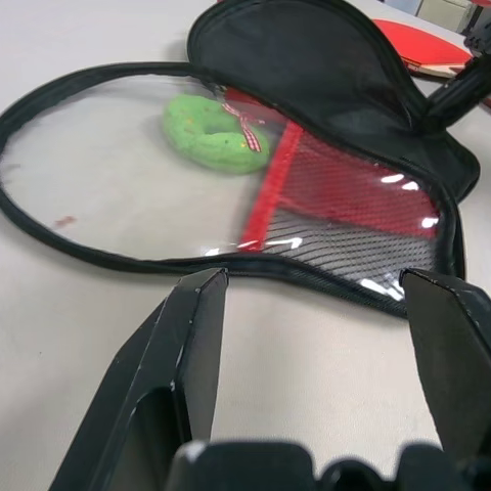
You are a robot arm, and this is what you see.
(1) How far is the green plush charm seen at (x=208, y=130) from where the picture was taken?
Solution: Roughly 10.1 in.
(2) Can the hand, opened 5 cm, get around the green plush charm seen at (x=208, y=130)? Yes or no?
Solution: No.
